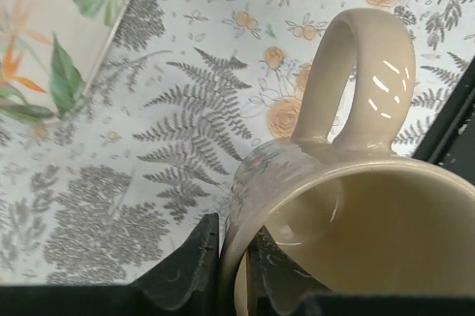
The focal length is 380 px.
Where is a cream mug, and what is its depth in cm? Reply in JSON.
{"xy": [376, 221], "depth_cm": 17.8}
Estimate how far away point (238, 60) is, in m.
0.339
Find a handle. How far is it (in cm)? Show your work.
Position in the image: (369, 39)
Edge pixels: (342, 149), (382, 11)
Size in the image = √((382 - 342)² + (149 - 11)²) = 144 px
True size ≈ 4.6 cm
Distance = focal length × true size / size in the image = 380 × 4.6 / 144 = 12.1 cm
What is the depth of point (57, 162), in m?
0.340
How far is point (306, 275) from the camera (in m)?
0.087
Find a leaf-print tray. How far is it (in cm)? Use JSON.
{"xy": [25, 11], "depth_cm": 32.7}
